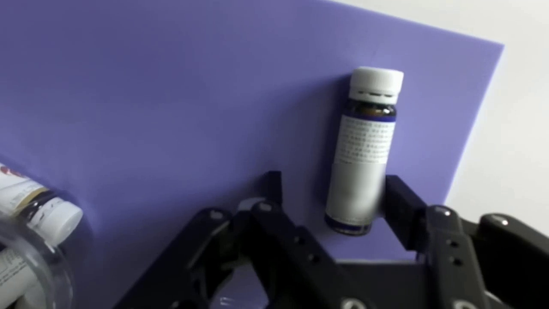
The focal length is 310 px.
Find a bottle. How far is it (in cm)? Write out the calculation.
Pixel: (366, 127)
Endpoints: (347, 234), (378, 68)
Span in the image = √((378 - 347)² + (234 - 68)²) = 169 px
Physical span ≈ 7.4 cm
Distance from the camera = focal length × physical span / span in the image = 310 × 7.4 / 169 = 13.6 cm
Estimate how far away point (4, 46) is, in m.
0.15
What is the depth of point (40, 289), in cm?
16.8
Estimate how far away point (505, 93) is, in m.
0.15
